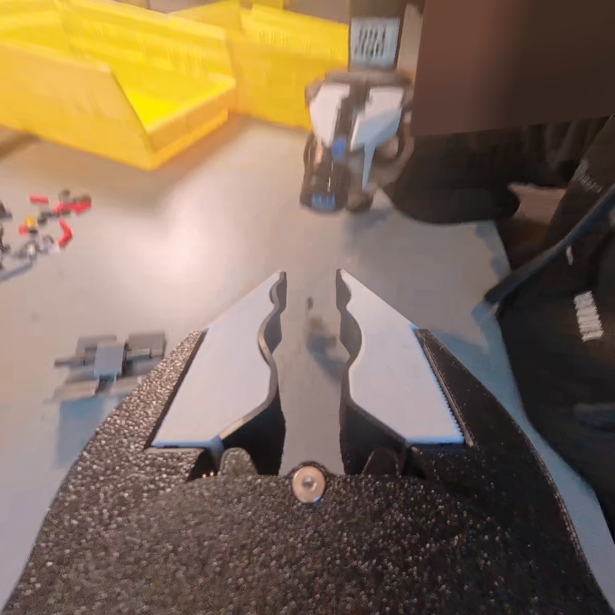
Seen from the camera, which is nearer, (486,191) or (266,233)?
(266,233)

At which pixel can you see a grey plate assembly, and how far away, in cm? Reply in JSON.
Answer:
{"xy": [110, 361], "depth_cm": 19.0}

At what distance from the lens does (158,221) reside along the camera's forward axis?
0.295 m

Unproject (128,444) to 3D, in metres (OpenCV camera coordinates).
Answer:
(-0.039, 0.030, 0.064)

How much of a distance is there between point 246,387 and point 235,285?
189mm

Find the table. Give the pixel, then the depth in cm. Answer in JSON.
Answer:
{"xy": [198, 258], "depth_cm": 27.0}

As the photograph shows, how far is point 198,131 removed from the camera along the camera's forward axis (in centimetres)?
39.7

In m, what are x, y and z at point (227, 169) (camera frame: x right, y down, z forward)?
(-0.102, -0.178, 0.368)

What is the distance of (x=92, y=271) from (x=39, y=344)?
0.071m

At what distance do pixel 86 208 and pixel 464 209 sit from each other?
0.418 m

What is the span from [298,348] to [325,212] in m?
0.103

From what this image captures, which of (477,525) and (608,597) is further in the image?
(608,597)

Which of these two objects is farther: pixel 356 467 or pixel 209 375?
pixel 356 467

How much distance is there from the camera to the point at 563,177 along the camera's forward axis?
30.4 cm

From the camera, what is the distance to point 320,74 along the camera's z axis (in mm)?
390

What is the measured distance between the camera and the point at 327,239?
0.304 meters

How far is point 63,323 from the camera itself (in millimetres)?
218

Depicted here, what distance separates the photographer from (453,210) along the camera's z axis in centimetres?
33.6

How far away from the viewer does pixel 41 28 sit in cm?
41.5
